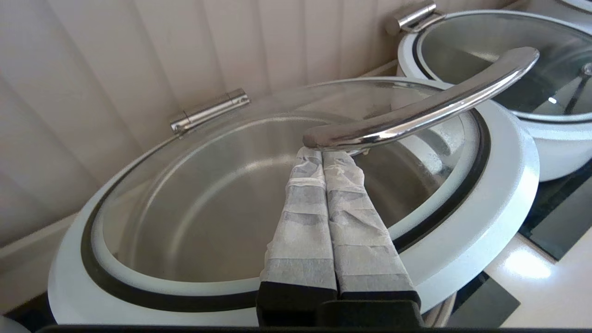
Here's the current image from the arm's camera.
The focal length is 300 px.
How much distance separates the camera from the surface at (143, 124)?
43.3 cm
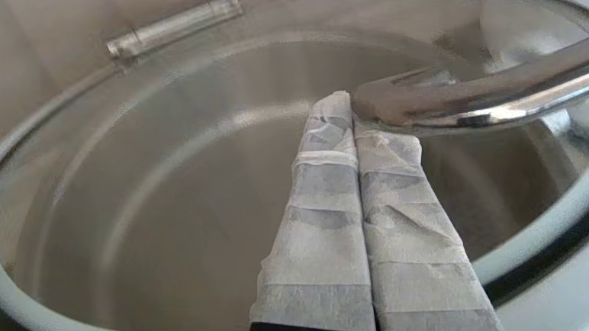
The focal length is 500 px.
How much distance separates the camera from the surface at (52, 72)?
43.5 cm
